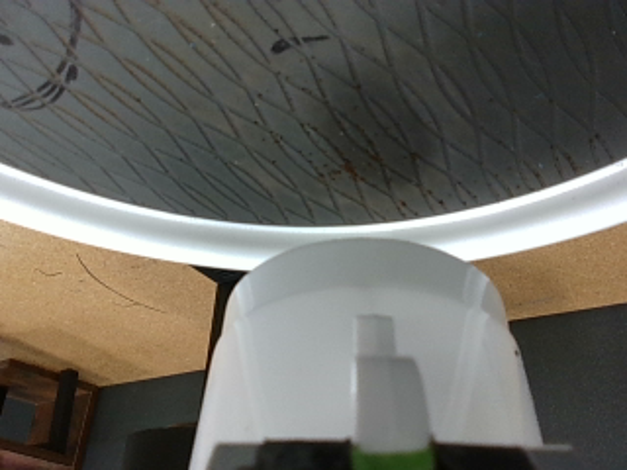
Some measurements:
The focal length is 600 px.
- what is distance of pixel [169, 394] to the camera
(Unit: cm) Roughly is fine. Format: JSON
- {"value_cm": 94}
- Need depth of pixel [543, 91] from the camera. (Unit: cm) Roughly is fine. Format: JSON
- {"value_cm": 15}
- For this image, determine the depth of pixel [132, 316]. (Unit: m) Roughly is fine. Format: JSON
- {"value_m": 0.76}
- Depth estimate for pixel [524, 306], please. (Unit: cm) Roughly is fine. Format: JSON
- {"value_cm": 68}
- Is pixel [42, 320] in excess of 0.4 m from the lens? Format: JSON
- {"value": true}
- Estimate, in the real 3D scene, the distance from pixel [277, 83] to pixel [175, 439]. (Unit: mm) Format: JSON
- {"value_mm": 307}
